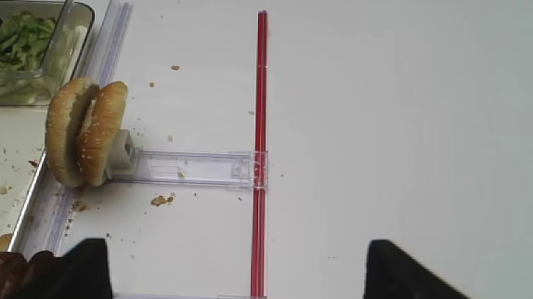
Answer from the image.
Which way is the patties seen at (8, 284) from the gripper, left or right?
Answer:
left
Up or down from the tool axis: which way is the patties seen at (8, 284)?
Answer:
down
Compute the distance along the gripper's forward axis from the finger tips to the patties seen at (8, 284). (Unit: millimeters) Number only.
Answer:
134
